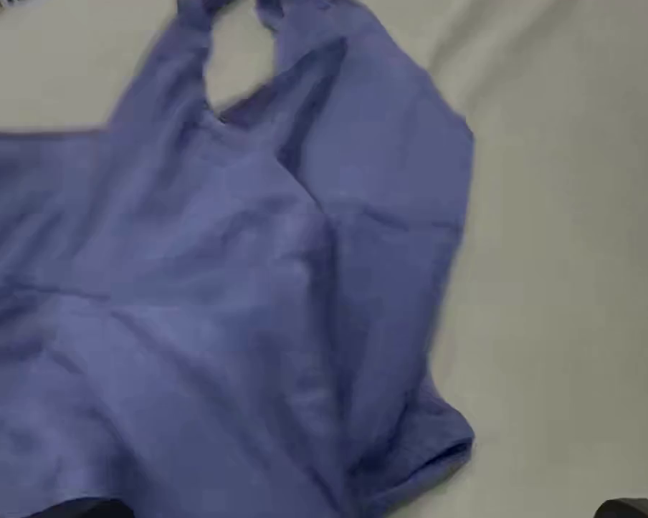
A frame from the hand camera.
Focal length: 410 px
how much behind pixel 124,129 is pixel 137,41
I need it in inches. Leave out the unit.
Answer: 3.8
how much behind pixel 211,97 is pixel 180,18
I need it in inches. Leave out the unit.
Answer: 3.8
how much behind pixel 568,36 is pixel 211,37
I need it in inches. Leave out the unit.
Answer: 2.1
